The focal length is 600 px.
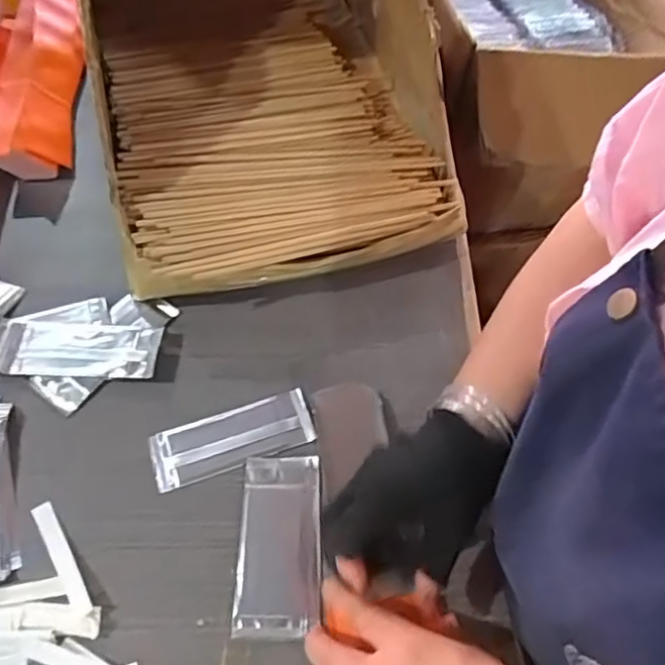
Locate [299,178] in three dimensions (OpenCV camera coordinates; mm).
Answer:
(-30, -141, 547)

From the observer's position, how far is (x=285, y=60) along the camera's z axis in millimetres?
645

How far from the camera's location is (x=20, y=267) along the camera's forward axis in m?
0.553

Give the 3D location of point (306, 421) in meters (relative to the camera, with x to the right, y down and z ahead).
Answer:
(-0.021, 0.072, 0.484)

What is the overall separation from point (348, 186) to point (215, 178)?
0.121 meters

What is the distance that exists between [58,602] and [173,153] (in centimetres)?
38.2

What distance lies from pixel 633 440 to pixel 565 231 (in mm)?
203

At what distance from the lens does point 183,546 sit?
1.425 ft

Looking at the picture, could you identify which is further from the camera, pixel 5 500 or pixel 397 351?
pixel 397 351

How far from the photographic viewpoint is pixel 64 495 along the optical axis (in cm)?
45.2

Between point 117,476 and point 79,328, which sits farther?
point 79,328

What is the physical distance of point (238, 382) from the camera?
0.503 m

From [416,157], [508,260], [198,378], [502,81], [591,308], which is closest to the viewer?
[591,308]

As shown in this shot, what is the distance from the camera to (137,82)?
620 millimetres

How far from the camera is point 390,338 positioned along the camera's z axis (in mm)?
527

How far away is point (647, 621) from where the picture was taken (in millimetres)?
233

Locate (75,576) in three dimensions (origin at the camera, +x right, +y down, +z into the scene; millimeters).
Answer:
(-177, 168, 417)

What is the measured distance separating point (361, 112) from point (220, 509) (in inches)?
16.06

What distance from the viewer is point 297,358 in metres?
0.517

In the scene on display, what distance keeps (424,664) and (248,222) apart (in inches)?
14.02

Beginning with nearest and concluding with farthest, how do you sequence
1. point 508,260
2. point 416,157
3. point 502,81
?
point 416,157, point 502,81, point 508,260

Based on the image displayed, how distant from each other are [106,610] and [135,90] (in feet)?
1.590

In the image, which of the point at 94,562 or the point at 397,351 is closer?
the point at 94,562
